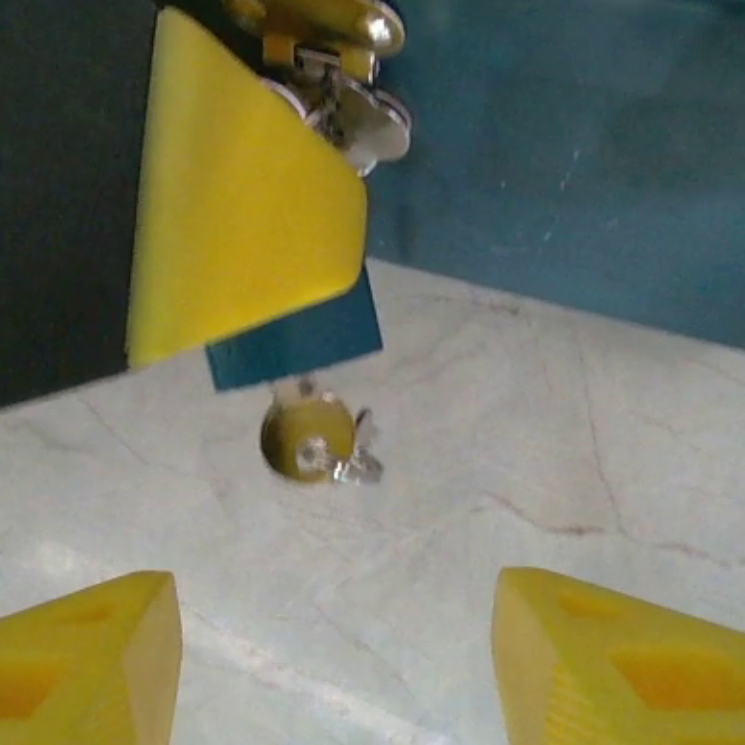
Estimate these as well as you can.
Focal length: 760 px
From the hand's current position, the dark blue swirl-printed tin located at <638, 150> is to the right.
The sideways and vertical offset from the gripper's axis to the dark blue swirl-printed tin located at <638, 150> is 0.040m right and 0.049m up.
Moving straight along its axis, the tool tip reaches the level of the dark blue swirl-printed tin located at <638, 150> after 0.032m.
